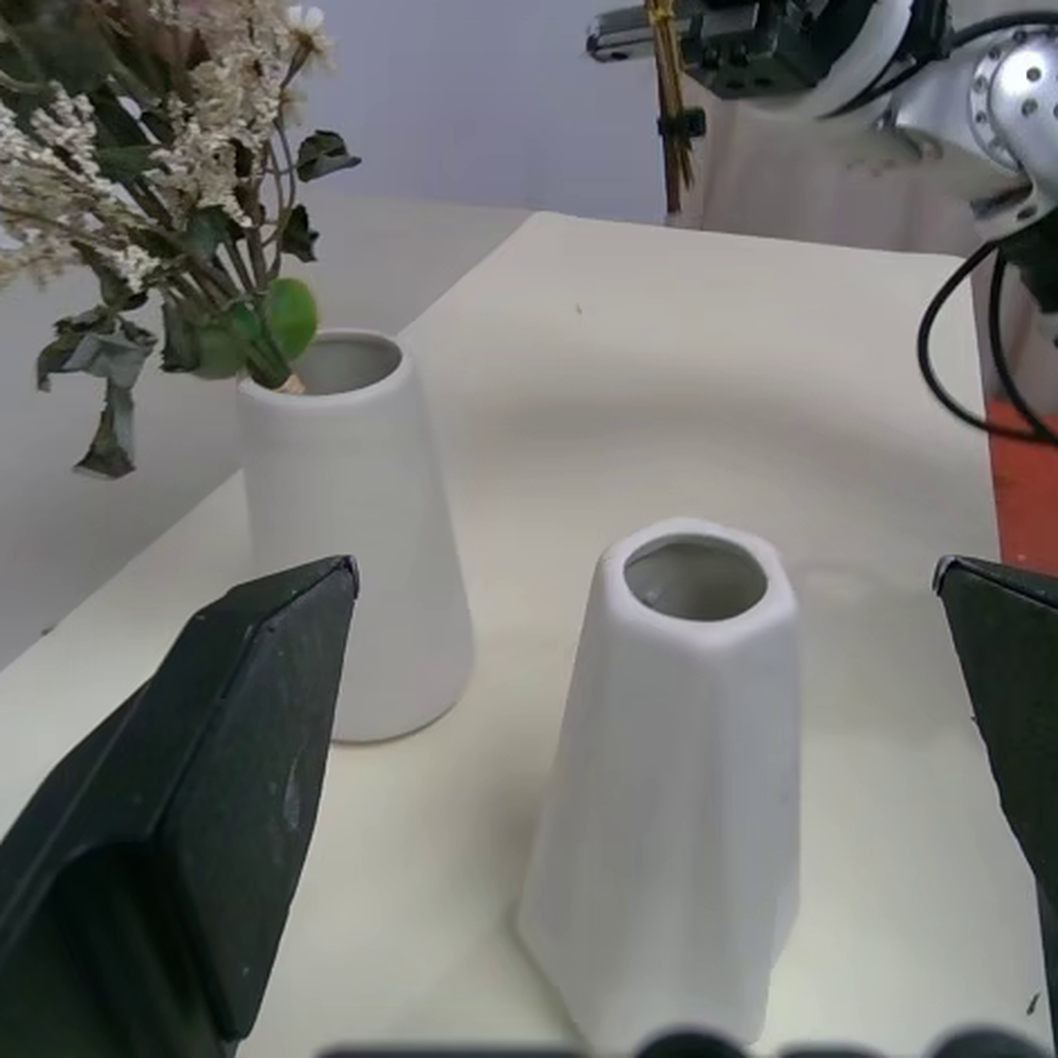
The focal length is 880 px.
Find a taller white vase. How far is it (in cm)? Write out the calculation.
Pixel: (342, 463)
Edge pixels: (254, 555), (450, 516)
Apparent size = sqrt((450 - 254)**2 + (555 - 516)**2) = 200 px
Physical size ~ 6.6 cm
Distance from the camera = focal length * physical size / apparent size = 880 * 6.6 / 200 = 29.0 cm
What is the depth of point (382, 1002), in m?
0.249
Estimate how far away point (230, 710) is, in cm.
6.7
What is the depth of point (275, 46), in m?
0.214
